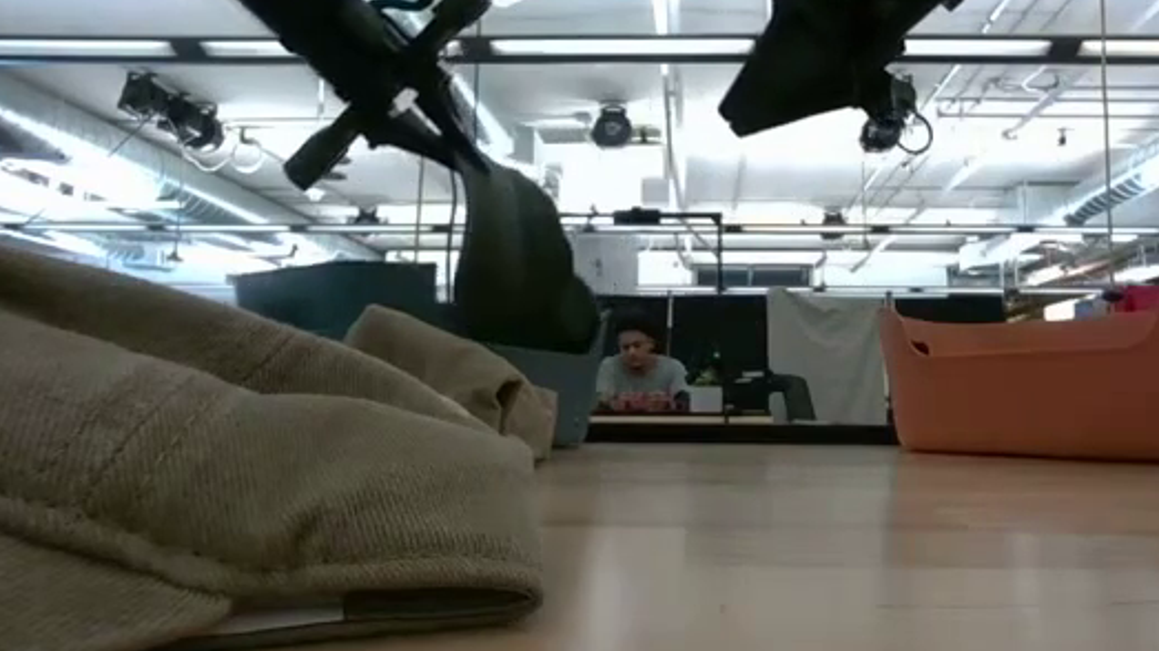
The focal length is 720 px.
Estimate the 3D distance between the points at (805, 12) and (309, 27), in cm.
30.5
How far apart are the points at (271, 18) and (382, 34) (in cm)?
6.4
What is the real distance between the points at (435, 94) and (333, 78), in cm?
6.3
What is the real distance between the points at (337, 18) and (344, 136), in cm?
8.0
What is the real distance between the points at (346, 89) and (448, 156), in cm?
7.4
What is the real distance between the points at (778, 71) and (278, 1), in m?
0.307
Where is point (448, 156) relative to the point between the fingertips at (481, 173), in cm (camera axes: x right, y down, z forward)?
-1.7, -0.7, -2.4
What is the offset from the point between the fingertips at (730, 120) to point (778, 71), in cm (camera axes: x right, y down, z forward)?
2.4, -1.7, -3.4
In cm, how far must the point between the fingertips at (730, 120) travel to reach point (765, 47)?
4.7
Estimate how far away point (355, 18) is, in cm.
45.7
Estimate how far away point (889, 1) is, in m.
0.380
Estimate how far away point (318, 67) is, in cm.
46.4
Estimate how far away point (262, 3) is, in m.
0.439
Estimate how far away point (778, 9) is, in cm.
39.2
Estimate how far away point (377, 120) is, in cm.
48.4
